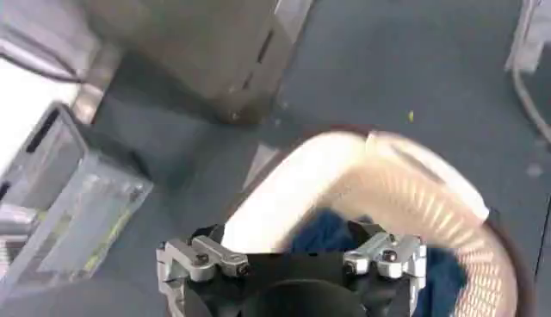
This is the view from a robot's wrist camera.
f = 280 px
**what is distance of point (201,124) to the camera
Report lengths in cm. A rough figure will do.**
approx. 53 cm

